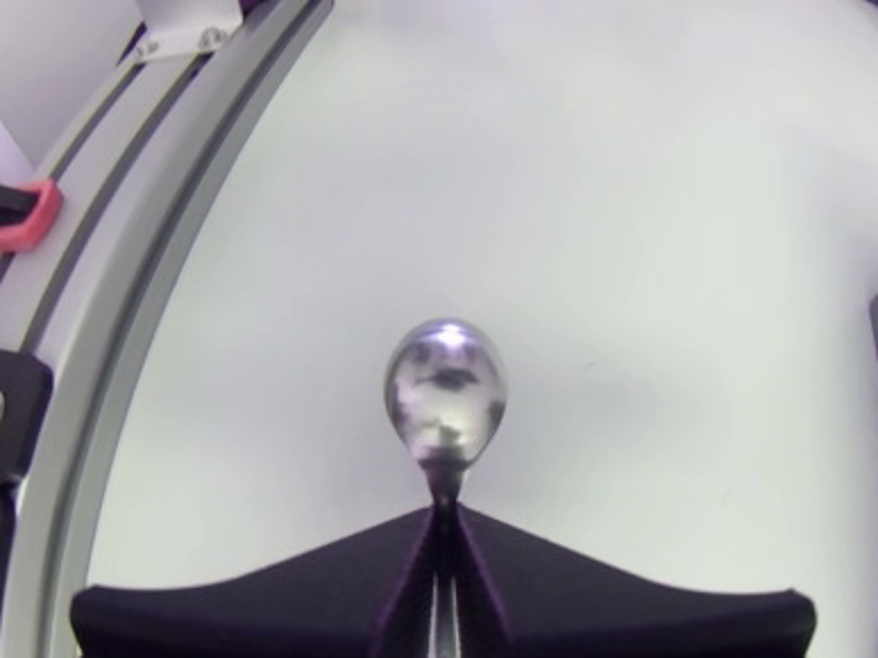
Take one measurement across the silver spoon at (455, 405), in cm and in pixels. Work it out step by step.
Actual size ≈ 2.5 cm
Edges: (398, 434), (503, 382)
Size in the image = √((503 − 398)² + (434 − 382)²) = 117 px
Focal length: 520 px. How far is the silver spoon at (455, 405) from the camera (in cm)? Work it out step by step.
Depth = focal length × actual size / size in the image = 520 × 2.5 / 117 = 11.1 cm
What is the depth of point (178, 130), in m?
0.16
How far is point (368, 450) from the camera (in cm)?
15.2
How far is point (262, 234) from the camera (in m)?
0.18
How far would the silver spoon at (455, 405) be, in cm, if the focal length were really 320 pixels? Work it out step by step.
Depth = focal length × actual size / size in the image = 320 × 2.5 / 117 = 6.8 cm
